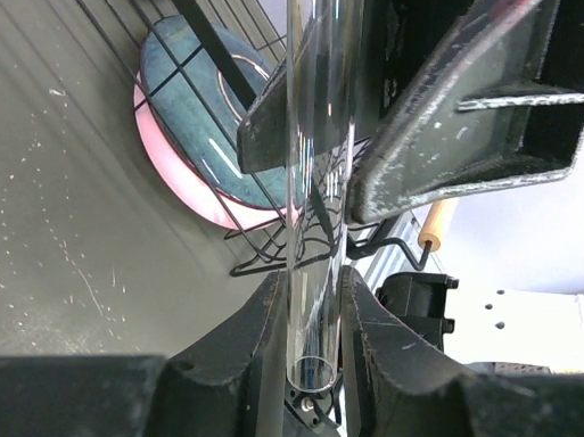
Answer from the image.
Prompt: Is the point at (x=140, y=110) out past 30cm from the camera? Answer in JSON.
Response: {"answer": true}

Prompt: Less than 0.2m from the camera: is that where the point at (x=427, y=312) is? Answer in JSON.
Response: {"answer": false}

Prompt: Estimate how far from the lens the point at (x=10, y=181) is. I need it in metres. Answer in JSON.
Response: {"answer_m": 0.317}

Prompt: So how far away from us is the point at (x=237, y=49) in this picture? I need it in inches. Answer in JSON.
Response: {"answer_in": 17.7}

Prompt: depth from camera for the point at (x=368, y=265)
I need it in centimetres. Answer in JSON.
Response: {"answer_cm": 60.0}

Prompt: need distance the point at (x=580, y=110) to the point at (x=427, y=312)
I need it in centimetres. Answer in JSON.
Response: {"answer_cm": 29.5}

